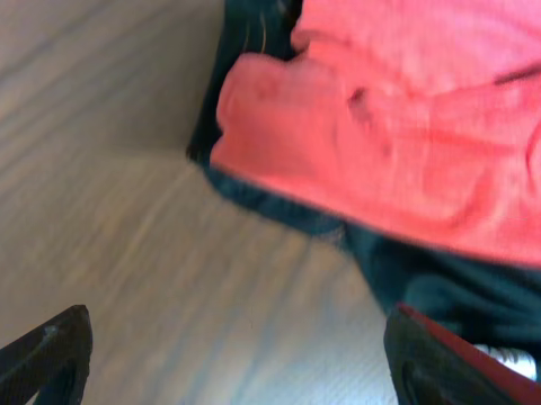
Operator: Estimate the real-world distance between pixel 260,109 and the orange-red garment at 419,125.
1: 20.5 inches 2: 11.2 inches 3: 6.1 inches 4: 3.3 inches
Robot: 4: 3.3 inches
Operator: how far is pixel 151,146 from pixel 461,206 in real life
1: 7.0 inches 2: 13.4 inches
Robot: 1: 7.0 inches
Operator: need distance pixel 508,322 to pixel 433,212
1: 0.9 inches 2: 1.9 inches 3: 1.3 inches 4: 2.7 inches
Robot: 4: 2.7 inches
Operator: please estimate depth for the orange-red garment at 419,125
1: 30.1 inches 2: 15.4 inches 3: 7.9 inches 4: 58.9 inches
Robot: 3: 7.9 inches
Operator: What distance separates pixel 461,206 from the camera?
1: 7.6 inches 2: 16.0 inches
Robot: 1: 7.6 inches
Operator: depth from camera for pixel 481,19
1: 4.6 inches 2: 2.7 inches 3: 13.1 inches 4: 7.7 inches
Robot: 4: 7.7 inches
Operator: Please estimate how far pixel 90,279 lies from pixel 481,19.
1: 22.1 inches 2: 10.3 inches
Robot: 2: 10.3 inches
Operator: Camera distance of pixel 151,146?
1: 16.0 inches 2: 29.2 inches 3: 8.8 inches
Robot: 3: 8.8 inches
